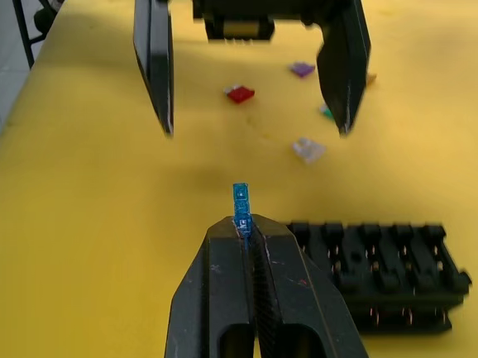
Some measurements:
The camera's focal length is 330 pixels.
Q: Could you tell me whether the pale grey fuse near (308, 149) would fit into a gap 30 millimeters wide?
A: Yep
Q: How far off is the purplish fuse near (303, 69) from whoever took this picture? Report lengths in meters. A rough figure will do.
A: Looking through the camera, the purplish fuse near (303, 69) is about 0.26 meters away.
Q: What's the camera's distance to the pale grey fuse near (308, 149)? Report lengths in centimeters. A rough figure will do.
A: Relative to the camera, the pale grey fuse near (308, 149) sits at a depth of 21 centimeters.
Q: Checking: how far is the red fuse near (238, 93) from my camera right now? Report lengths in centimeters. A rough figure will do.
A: From the viewpoint of this photo, the red fuse near (238, 93) is 23 centimeters away.
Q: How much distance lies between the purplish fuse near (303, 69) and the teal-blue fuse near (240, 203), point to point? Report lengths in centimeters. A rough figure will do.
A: The estimated distance from the teal-blue fuse near (240, 203) to the purplish fuse near (303, 69) is 20 centimeters.
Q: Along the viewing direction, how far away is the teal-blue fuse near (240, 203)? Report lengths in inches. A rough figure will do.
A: The teal-blue fuse near (240, 203) sits 4 inches from the camera.
